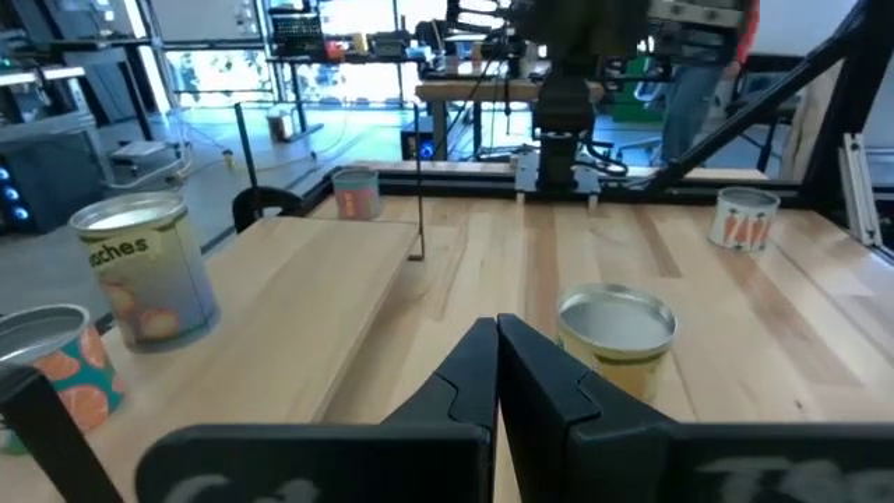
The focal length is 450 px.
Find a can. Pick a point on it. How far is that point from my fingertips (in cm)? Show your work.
Where the fingertips would meet: pixel (493, 335), depth: about 11.0 cm
Can: pixel (132, 228), depth: about 28.1 cm
Forward = object depth - fingertip depth = 28.1 - 11.0 = 17.1 cm
Right of the fingertips: about -21.0 cm
Down from the fingertips: about -3.6 cm
Distance = sqrt(forward^2 + right^2 + down^2) = sqrt(17.1^2 + (-21.0)^2 + (-3.6)^2) = 27.3 cm
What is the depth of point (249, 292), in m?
0.39
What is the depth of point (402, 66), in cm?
352.7
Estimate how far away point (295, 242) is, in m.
0.47
